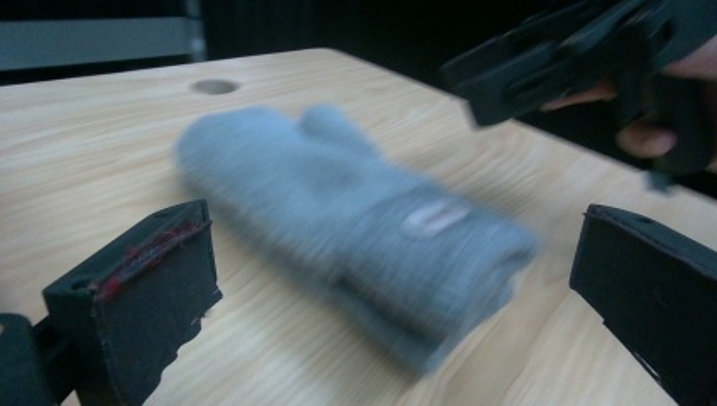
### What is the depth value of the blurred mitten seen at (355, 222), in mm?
Estimated at 168mm.

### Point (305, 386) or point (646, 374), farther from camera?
Point (646, 374) is deeper.

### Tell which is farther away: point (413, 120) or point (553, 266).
Farther: point (413, 120)

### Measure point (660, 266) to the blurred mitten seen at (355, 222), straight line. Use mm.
~116mm

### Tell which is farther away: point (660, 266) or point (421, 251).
I think point (421, 251).

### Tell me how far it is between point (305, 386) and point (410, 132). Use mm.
Looks like 284mm.

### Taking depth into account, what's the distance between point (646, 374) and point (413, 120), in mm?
approx 304mm

